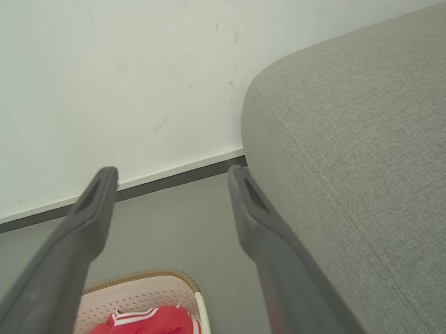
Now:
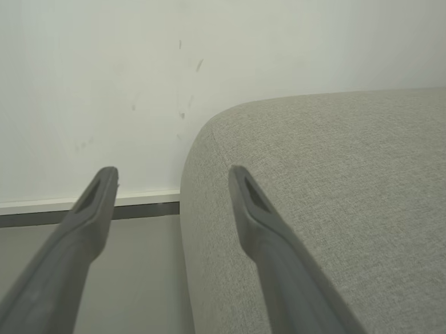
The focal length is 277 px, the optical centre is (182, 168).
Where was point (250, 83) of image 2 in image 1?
[280, 40]
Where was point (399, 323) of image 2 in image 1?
[370, 159]
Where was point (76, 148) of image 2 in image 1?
[156, 130]
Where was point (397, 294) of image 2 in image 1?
[370, 146]
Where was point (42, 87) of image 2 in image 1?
[123, 90]
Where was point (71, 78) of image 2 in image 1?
[142, 78]
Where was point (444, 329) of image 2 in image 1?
[394, 155]
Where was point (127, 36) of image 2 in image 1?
[175, 34]
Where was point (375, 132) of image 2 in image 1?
[372, 55]
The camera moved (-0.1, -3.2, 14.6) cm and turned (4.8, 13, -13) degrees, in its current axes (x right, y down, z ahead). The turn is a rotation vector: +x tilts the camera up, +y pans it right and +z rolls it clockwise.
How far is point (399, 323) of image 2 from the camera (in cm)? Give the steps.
Match in image 1: (370, 159)
Lens distortion: too large to triangulate
Estimated depth ≈ 13.1 cm
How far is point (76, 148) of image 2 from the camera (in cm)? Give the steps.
Match in image 1: (156, 130)
Lens distortion: small
Without the rotation = (156, 130) rotated by (-4.8, -13, 13) degrees = (98, 140)
Shift in x = 98 − 76 = 22 px
Pixels from centre = 98 − 182 = -84 px
Depth = (focal length × move right − pixels from centre × move ahead) ÷ shift = (277 × (-0.1) − (-84) × 14.6) ÷ 22 = (-27.7 − (-1226.4)) ÷ 22 = 1198.7 ÷ 22 = 54.5 cm
